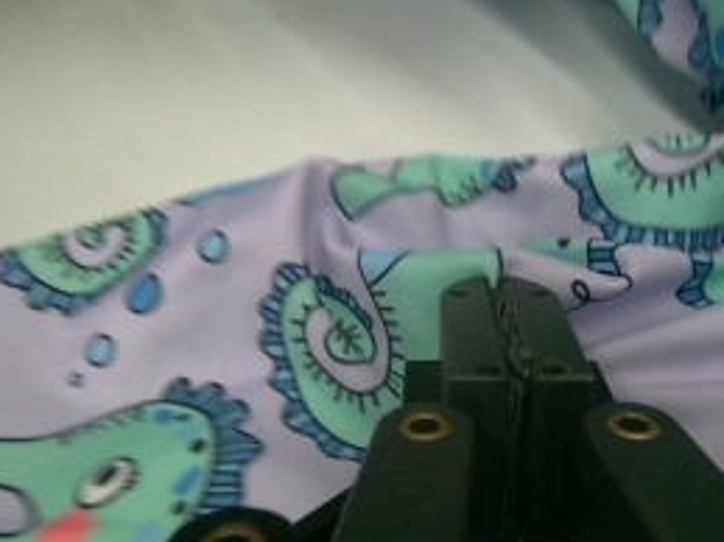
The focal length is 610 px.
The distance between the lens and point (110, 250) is 129 millimeters.
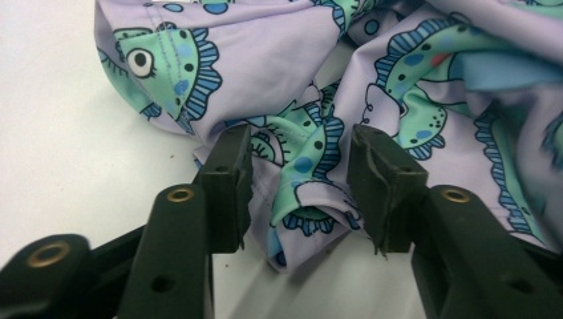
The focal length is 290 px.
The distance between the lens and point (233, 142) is 84 millimeters.
